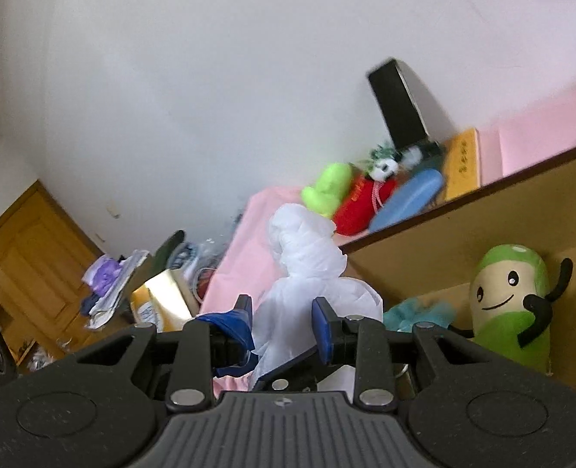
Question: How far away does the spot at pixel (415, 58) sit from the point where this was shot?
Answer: 46.2 cm

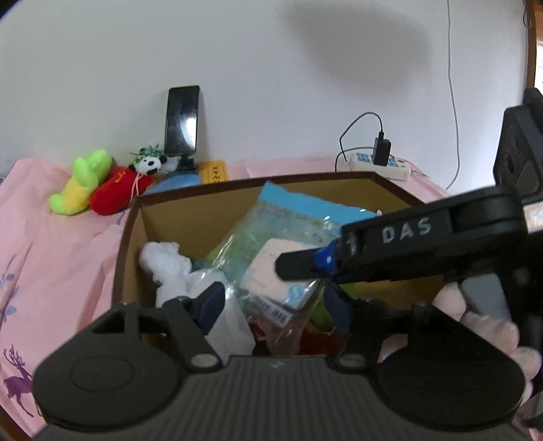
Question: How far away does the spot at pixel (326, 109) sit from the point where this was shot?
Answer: 58.5 cm

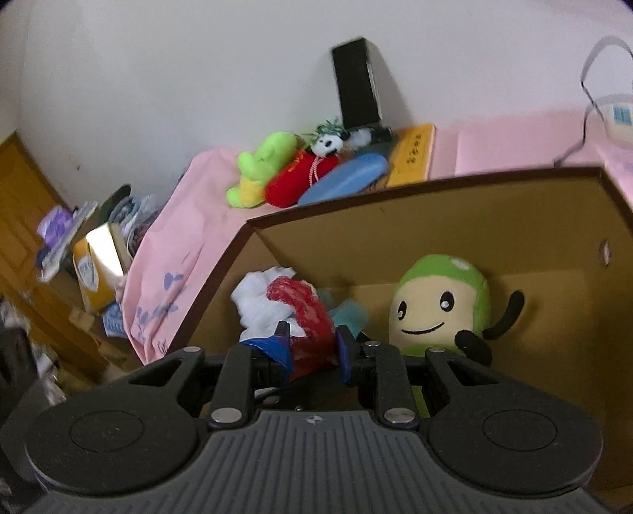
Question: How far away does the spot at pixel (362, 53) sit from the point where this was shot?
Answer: 38.2 cm

